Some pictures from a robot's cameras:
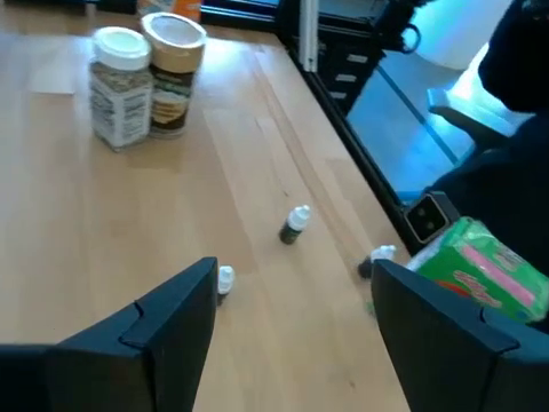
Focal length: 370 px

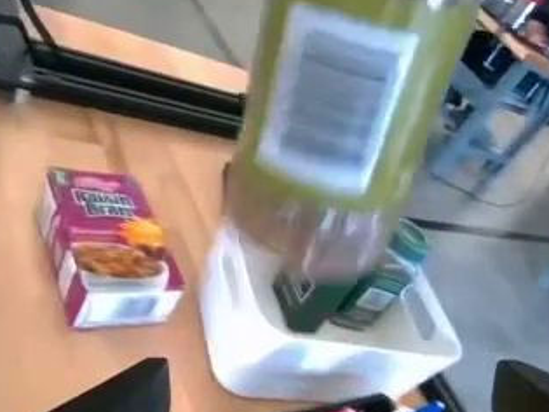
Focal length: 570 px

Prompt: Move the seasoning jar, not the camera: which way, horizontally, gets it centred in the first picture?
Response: Right.

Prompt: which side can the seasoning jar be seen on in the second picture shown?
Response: Right.

